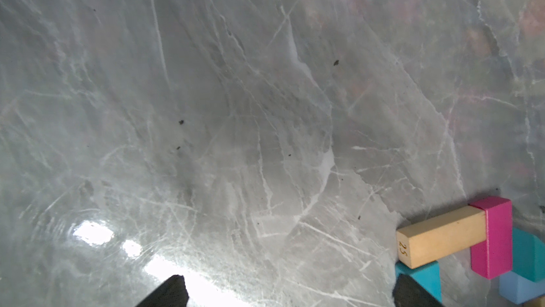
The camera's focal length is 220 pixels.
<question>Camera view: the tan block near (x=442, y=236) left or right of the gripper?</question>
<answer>right</answer>
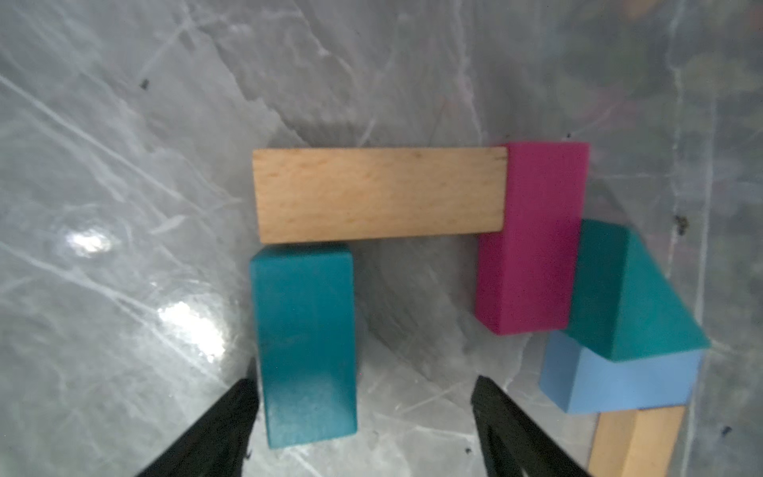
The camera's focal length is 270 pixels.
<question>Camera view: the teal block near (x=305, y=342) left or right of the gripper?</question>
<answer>left</answer>
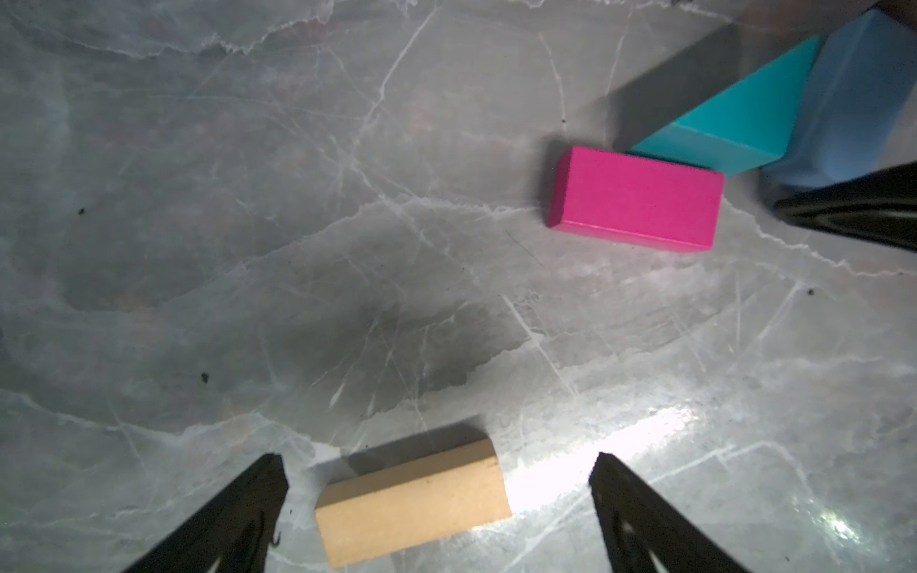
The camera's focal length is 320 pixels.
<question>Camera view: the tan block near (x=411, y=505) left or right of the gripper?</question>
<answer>left</answer>
